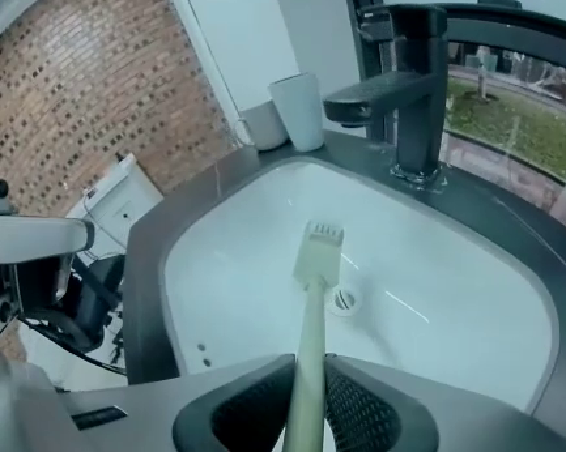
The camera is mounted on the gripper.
(1) Is the point at (230, 146) more remote from the camera than the point at (249, 82)?
Solution: Yes
(2) Is the point at (283, 165) more remote from the camera than the point at (141, 196)?
Solution: No
(3) Is the point at (188, 97) more remote from the camera than the point at (319, 132)?
Solution: Yes
(4) What is the distance between the camera and the point at (174, 154) in feet? Round it.
Solution: Roughly 10 feet.
